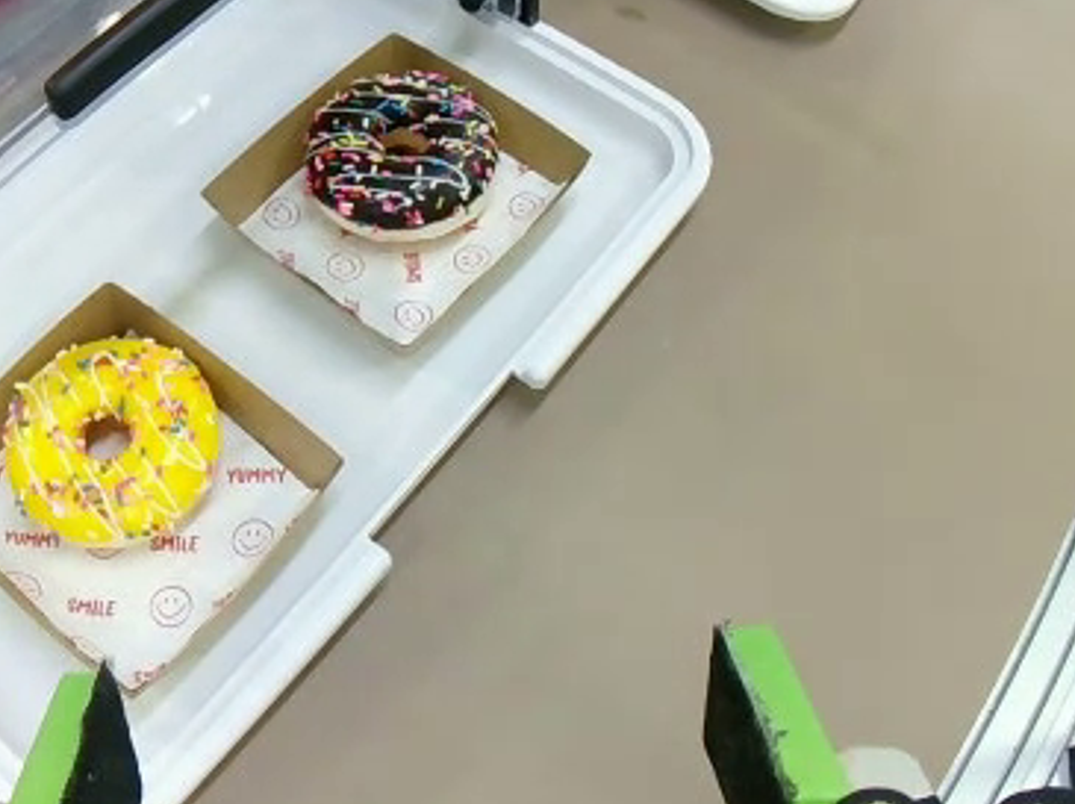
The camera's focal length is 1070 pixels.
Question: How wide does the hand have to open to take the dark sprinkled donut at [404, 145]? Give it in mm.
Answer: 90 mm or so.

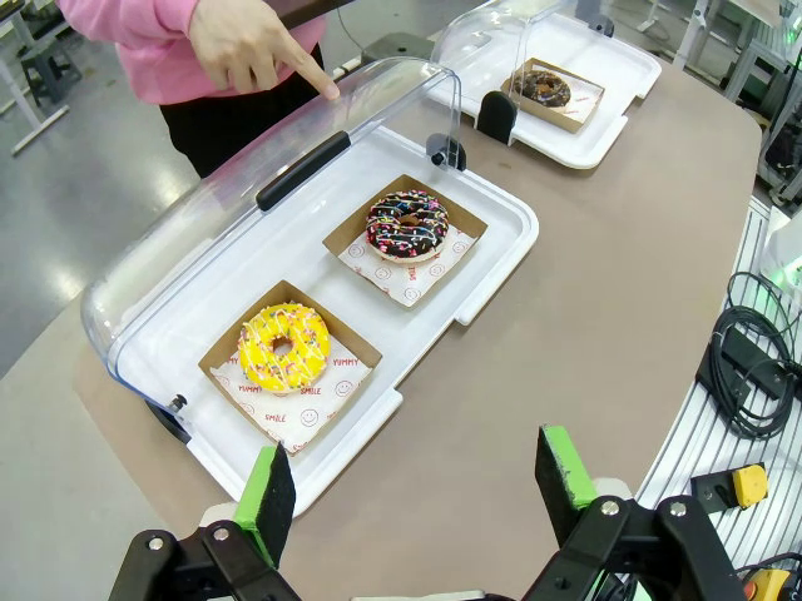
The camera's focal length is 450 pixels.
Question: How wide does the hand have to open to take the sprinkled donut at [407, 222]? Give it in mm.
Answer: 90 mm or so.

